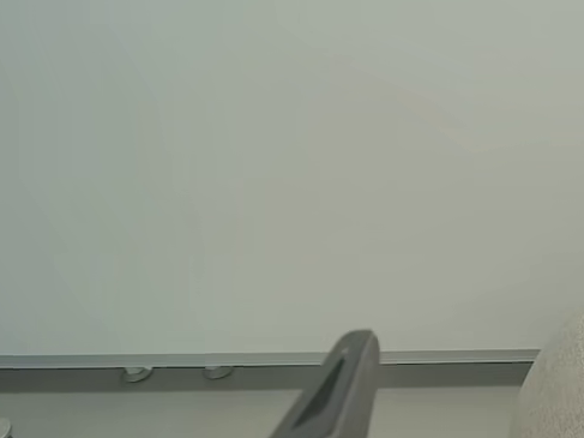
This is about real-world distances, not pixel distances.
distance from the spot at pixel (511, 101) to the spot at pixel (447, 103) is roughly 6cm
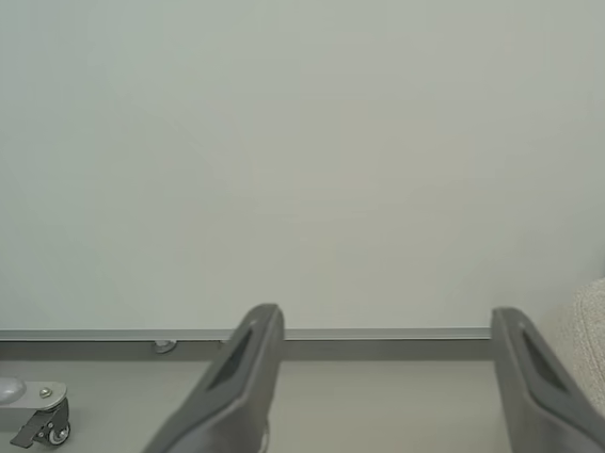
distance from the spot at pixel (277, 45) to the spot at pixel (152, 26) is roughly 13cm
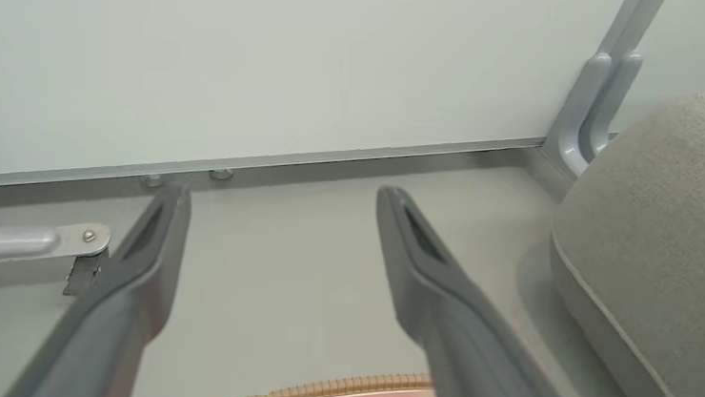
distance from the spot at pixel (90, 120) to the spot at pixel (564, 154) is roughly 73cm
